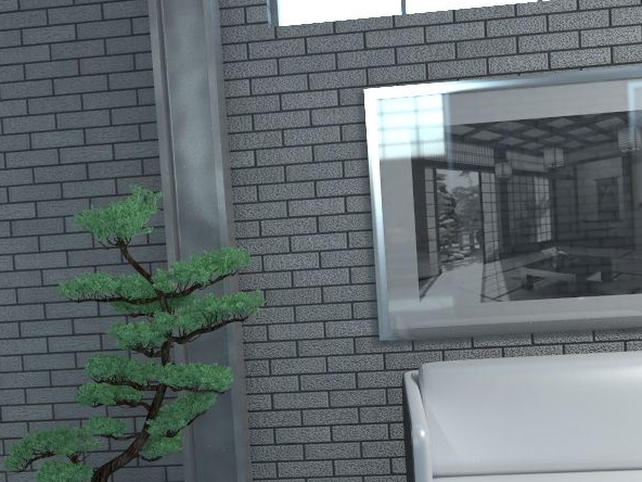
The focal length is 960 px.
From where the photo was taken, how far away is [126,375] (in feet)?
9.43

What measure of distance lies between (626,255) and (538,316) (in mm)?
409

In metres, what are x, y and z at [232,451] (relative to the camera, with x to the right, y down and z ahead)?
(-0.35, 0.83, 3.76)

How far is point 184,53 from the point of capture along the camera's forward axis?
3.72 meters

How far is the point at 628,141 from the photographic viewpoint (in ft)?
12.6

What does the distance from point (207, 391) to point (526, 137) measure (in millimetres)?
1754

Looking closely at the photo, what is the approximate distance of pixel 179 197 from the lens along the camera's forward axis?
3.74 metres

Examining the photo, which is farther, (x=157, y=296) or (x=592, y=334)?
(x=592, y=334)

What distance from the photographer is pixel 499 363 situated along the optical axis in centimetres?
324

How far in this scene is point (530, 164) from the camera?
3855mm

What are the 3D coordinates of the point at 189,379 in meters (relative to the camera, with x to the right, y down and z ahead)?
(-0.39, 0.41, 2.80)

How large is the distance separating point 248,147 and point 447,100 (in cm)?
81

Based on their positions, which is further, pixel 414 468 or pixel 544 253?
pixel 544 253

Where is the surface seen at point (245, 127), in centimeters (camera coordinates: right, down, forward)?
(-31, -46, 393)

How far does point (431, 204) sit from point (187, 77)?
1085 mm

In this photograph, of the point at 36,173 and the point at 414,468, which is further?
the point at 36,173

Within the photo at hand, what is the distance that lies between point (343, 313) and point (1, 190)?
1.53 metres

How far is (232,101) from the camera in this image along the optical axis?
393 centimetres

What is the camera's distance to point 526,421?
10.2ft

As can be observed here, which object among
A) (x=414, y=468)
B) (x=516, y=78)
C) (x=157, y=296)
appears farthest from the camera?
(x=516, y=78)

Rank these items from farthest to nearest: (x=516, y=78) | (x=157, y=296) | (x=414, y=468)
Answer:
(x=516, y=78), (x=157, y=296), (x=414, y=468)

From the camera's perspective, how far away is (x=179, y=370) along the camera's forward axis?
112 inches

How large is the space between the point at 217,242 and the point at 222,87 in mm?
610
